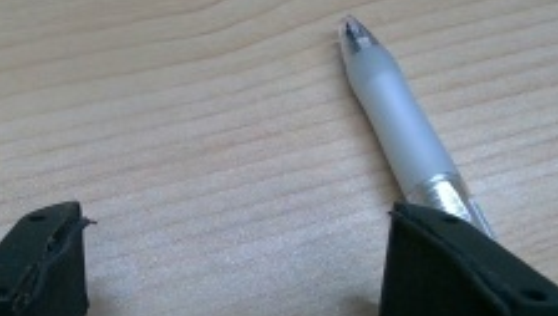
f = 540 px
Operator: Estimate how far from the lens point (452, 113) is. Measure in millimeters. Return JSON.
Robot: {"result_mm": 143}
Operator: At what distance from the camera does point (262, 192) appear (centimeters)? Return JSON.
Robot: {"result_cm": 12.2}
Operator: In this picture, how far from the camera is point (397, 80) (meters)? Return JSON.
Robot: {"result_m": 0.134}
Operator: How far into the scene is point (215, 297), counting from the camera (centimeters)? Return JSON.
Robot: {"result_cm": 10.6}
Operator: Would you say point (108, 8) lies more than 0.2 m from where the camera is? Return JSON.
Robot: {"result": false}
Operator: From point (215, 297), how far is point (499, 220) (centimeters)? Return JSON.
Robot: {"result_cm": 6.5}
